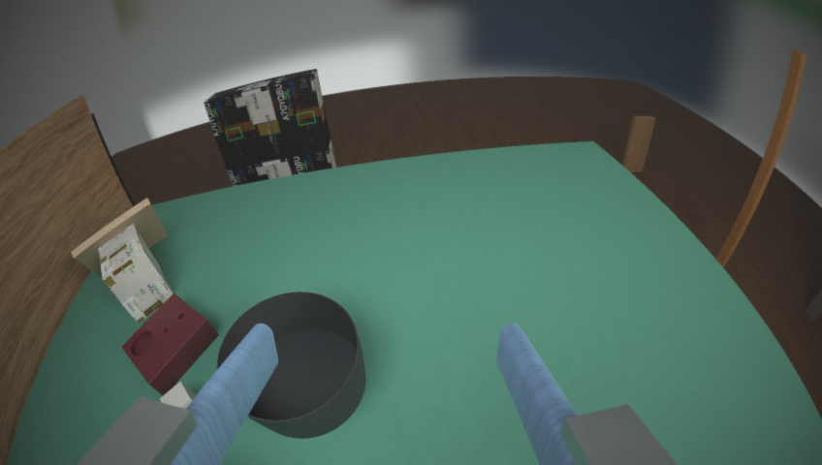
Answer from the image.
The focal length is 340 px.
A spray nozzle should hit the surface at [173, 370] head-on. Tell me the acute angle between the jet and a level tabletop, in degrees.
0°
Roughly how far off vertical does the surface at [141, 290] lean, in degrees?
0°
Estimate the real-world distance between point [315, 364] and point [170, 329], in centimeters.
19cm
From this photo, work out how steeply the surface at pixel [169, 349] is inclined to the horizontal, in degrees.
0°
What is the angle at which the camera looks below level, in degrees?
39°
